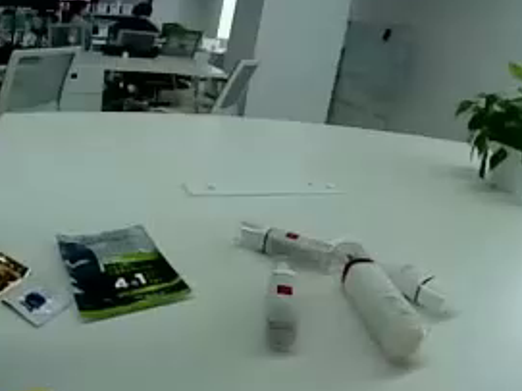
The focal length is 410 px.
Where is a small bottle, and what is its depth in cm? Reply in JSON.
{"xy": [303, 251], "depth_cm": 49.0}
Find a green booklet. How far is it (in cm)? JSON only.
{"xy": [118, 270], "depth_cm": 40.5}
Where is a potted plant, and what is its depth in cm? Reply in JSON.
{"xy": [521, 135], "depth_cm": 97.3}
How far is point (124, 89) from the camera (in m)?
3.421
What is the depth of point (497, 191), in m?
1.068
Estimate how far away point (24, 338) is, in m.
0.283
